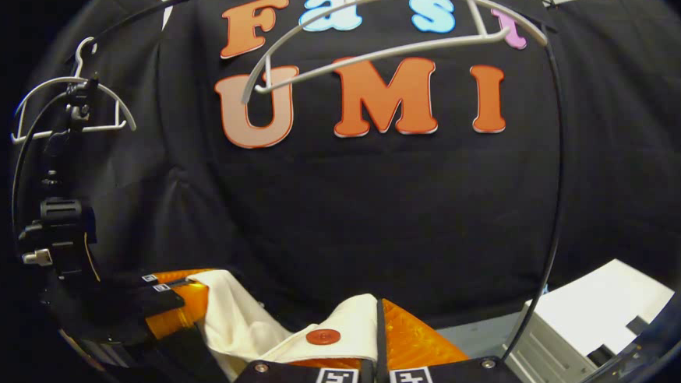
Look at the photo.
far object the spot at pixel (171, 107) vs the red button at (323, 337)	the spot at pixel (171, 107)
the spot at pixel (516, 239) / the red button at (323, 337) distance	46 in
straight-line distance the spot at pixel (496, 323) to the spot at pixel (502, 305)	5 in
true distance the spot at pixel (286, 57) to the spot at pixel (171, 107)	19 in
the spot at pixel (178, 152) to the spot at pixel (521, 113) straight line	55 in
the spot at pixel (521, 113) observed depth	31 in
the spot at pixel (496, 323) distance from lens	37 in
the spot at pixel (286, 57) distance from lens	29 in
